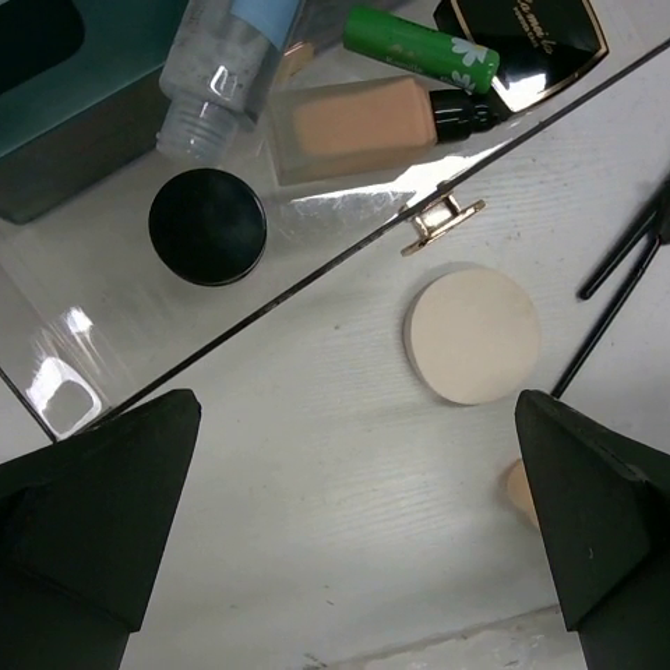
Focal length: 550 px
**Question:** In which horizontal direction must the round black compact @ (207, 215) be translated to be centred in the frame?
**Answer:** Right

**Question:** From the bottle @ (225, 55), is the round black compact down or up in the frame?
**Answer:** Down

**Question:** Does the bottle have to shift right or left so it's in the horizontal middle of the photo?
**Answer:** Right

**Question:** width of the round black compact less than 4 inches?
**Answer:** Yes

